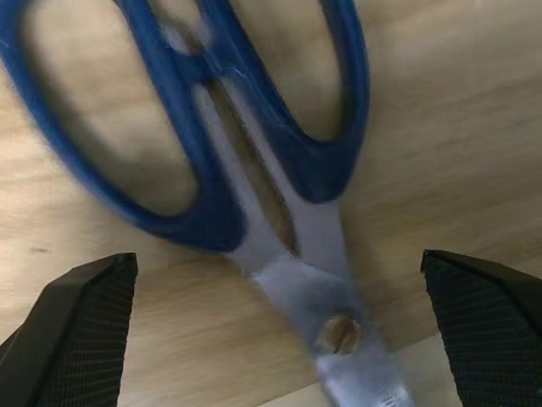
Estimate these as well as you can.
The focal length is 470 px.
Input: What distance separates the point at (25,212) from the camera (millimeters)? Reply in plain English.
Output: Around 107 millimeters.
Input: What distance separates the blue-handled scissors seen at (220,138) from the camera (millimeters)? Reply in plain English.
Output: Around 115 millimeters.
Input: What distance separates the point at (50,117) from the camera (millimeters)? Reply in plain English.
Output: Around 106 millimeters.
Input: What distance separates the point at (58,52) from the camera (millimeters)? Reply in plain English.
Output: Around 109 millimeters.
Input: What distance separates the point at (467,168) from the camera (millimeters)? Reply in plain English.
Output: Around 131 millimeters.
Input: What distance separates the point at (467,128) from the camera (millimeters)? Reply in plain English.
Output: Around 131 millimeters.
